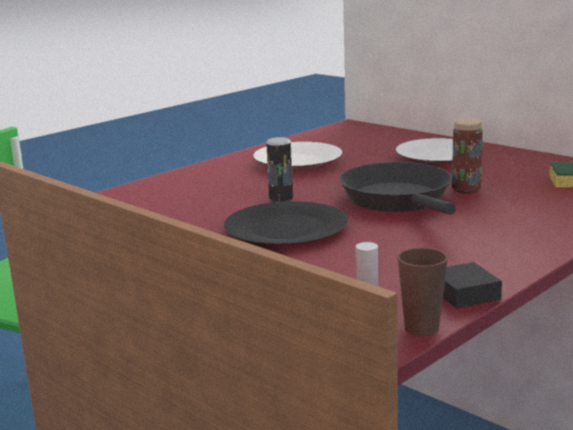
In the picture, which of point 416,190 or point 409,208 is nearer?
point 409,208

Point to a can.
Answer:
(279, 169)

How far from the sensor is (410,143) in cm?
219.6

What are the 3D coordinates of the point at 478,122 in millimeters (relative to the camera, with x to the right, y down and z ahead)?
(407, -196, 1809)

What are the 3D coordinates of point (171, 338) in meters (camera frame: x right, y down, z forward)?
(-0.199, 0.213, 1.476)

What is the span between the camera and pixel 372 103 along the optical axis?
8.143ft

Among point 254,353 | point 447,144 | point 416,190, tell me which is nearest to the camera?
point 254,353

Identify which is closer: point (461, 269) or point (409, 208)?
point (461, 269)

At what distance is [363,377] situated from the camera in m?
1.16

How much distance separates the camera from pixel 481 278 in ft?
4.41

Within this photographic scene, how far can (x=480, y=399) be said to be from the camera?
2.49 meters

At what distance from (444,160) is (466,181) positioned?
0.695ft

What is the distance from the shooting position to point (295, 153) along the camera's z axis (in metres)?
2.20

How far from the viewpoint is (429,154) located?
2.14m

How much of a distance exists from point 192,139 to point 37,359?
13.232 ft

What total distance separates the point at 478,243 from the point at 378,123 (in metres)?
0.97

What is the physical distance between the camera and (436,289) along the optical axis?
1.21 meters

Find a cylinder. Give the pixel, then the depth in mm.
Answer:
(367, 262), 1377 mm

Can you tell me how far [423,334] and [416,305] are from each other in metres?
0.05
